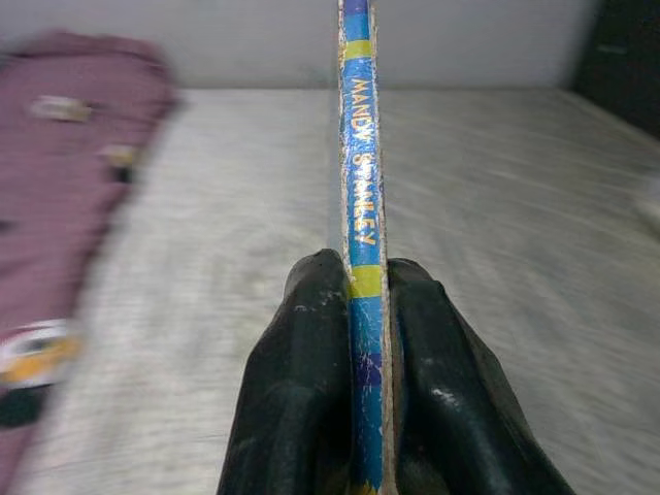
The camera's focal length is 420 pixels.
depth at pixel <241, 302>:
57 cm
pixel <252, 180> camera depth:
83 cm
depth of pixel <517, 168>:
91 cm
